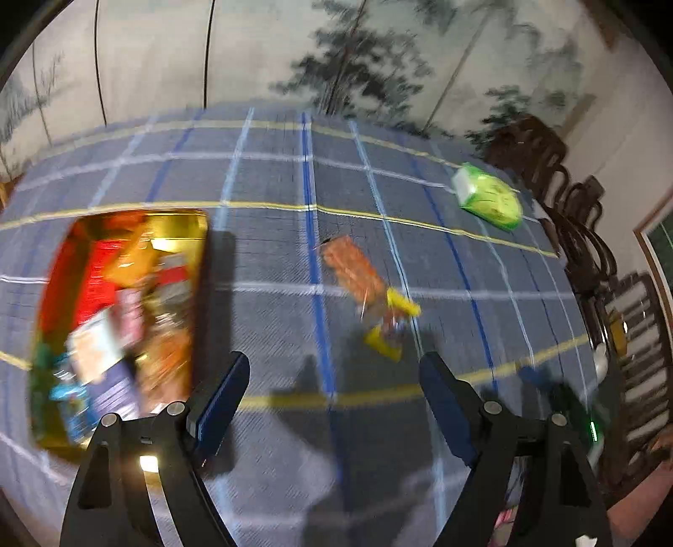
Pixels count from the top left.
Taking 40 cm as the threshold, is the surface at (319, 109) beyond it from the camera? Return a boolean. true
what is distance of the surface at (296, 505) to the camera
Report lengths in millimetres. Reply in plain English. The camera sees the surface at (296, 505) at a depth of 153 mm.
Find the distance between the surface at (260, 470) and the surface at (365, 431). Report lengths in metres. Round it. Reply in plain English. In the real scene, the surface at (260, 470) and the surface at (365, 431) are separated by 0.10 m, point to point.
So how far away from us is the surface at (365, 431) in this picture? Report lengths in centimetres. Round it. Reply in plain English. The distance between the lens and the surface at (365, 431) is 20 cm.
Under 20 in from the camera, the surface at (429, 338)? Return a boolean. true
